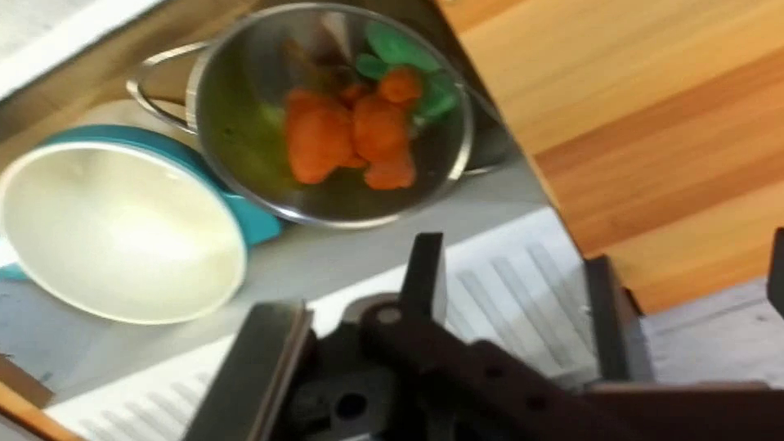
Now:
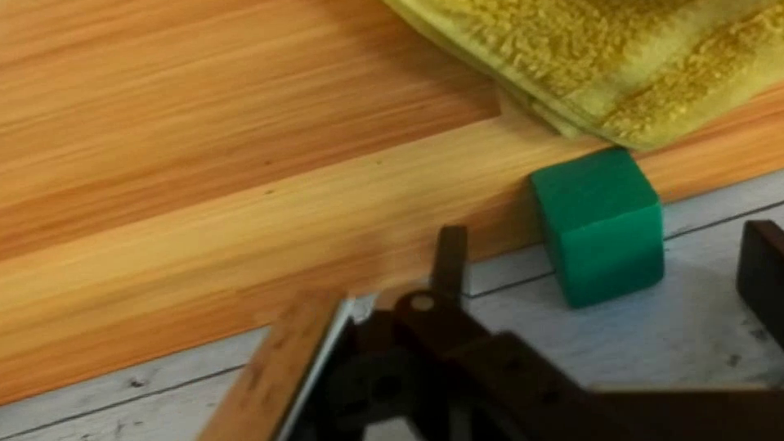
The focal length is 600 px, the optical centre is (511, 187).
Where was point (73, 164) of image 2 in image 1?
[778, 148]
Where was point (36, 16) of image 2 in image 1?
out of view
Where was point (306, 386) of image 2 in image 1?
on the gripper
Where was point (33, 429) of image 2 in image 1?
[711, 325]
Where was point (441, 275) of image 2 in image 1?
on the gripper
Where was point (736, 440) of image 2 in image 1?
on the gripper
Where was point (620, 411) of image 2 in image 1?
on the gripper
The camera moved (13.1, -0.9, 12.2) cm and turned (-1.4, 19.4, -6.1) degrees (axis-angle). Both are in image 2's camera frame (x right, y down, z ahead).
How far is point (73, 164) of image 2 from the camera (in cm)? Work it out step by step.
Same point in image 1: (778, 148)
Lens distortion: small
Without the rotation = (778, 148) rotated by (1.4, -19.4, 6.1) degrees = (563, 153)
Parallax in x = 563 − 73 = 490 px
Pixels from centre = 563 − 511 = 52 px
Depth = (focal length × move right − pixels from centre × move ahead) / parallax = (600 × 13.1 − 52 × 12.2) / 490 = (7860 − 634.4) / 490 = 7225.6 / 490 = 14.7 cm
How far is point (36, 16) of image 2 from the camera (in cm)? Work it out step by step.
Same point in image 1: out of view, so can't triangulate
Estimated depth ≈ 12.7 cm
